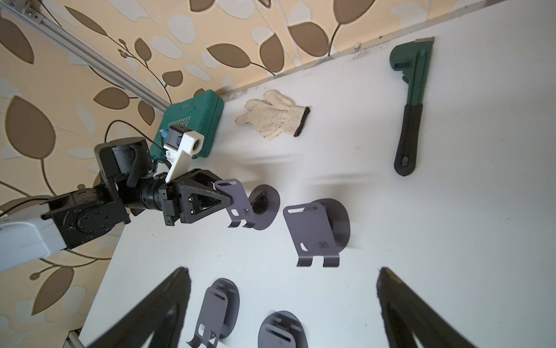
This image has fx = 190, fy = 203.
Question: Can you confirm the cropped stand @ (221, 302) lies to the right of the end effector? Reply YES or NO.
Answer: NO.

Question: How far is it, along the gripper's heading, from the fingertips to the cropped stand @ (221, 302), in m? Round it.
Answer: 0.14 m.

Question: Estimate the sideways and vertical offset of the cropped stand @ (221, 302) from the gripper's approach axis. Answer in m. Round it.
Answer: 0.11 m left, 0.25 m down.

